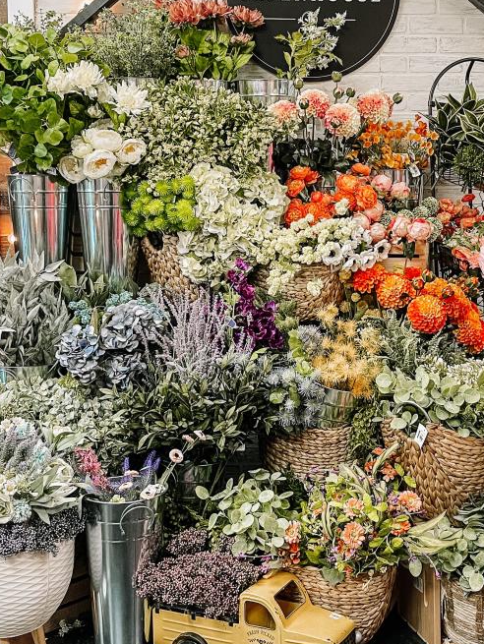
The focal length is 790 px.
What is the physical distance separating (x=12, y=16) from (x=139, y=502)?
236cm

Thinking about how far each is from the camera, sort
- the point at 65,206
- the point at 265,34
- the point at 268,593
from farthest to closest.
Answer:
1. the point at 265,34
2. the point at 65,206
3. the point at 268,593

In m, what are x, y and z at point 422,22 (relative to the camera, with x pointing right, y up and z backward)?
(0.86, 1.43, -3.60)

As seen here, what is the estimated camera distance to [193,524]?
9.52 ft

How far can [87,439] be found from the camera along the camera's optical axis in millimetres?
2664

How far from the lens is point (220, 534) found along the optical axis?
2.75m

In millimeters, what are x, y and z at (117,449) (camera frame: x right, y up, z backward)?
(-409, -418, -2740)

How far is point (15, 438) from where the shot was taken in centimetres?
263

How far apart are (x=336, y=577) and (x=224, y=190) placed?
54.2 inches

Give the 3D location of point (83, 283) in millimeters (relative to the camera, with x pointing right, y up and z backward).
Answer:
(-589, 150, -3013)

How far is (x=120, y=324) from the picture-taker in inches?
111

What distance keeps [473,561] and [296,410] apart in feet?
2.46

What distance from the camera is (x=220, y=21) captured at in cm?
351

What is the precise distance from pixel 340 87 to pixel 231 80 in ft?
2.04

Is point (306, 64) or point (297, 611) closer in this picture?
point (297, 611)

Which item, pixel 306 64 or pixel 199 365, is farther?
pixel 306 64

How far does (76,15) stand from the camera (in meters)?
3.58

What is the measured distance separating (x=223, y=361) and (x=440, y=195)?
1561 mm

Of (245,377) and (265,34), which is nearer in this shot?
(245,377)

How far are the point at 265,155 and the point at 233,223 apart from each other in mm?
337

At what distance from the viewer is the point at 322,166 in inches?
128

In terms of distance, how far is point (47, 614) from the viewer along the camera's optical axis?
2632 millimetres

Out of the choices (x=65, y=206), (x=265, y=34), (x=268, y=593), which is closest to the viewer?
(x=268, y=593)
